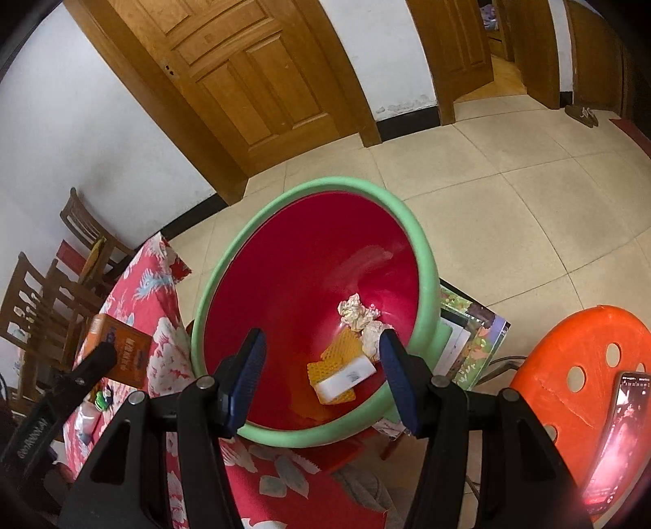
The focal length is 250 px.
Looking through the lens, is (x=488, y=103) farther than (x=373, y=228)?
Yes

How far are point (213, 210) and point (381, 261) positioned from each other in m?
1.448

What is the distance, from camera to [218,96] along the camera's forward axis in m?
1.053

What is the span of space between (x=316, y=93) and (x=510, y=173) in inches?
40.96

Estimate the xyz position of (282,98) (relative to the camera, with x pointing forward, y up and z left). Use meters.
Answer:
(1.123, 0.935, 0.223)

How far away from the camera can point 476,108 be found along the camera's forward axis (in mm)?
1045

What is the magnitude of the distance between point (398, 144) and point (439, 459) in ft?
4.315

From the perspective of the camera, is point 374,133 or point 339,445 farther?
point 374,133

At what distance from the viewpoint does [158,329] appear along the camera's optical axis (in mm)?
226

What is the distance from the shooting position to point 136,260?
0.371m

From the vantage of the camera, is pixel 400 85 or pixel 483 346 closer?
pixel 483 346

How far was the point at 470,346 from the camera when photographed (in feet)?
1.084

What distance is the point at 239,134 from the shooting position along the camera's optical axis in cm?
128.0

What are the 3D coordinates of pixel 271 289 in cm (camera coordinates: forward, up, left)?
(33.2, -2.7, 7.0)

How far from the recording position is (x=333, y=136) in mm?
1333

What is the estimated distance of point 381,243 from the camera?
0.279 meters

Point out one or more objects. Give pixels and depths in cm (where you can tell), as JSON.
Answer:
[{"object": "white box", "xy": [346, 381]}, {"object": "orange stool", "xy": [578, 358]}, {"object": "phone", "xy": [619, 431]}, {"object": "yellow foam net", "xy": [338, 358]}, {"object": "basin", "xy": [216, 285], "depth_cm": 27.4}]
